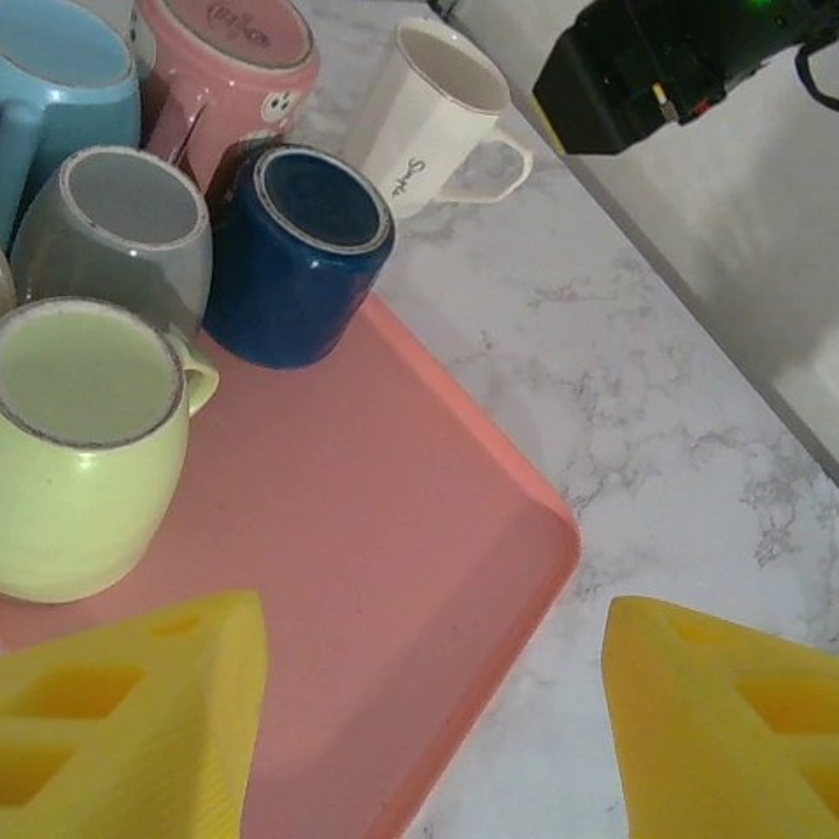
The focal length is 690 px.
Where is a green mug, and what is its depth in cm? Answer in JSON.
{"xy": [56, 447], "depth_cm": 19.3}
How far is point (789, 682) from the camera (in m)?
0.070
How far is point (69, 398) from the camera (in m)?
0.203
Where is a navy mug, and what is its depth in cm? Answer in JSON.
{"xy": [302, 254], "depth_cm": 31.2}
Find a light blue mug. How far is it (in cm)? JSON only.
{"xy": [48, 84], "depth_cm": 25.8}
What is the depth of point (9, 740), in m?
0.058
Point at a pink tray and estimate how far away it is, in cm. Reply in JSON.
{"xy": [396, 577], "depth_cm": 34.8}
